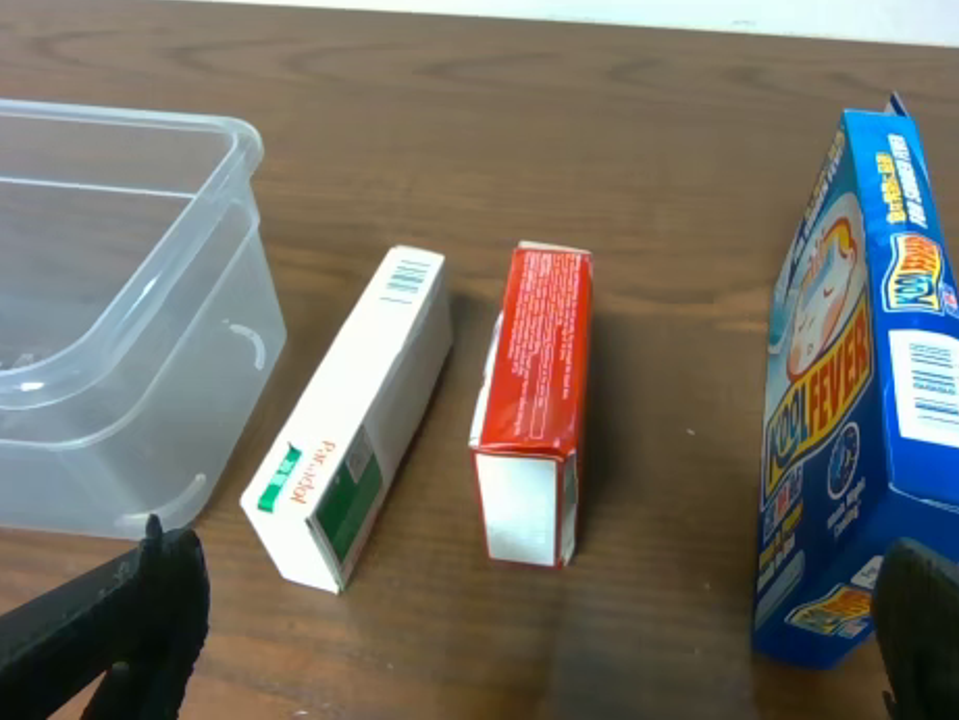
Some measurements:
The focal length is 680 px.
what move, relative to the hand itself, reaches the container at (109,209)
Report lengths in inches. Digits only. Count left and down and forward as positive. [7.1, -0.2, 8.1]
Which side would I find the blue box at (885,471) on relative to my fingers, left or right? right
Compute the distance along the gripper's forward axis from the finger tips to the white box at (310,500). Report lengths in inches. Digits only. 3.3
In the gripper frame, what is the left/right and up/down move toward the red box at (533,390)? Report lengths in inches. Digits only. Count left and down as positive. [0.1, 0.9]
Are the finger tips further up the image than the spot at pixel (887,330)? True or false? false
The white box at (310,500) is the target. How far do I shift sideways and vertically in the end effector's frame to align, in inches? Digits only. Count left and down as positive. [2.6, 2.0]
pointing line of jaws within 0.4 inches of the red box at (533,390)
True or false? false
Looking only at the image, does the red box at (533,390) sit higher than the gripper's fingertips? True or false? true
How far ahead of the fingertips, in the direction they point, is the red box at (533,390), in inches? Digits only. 4.0
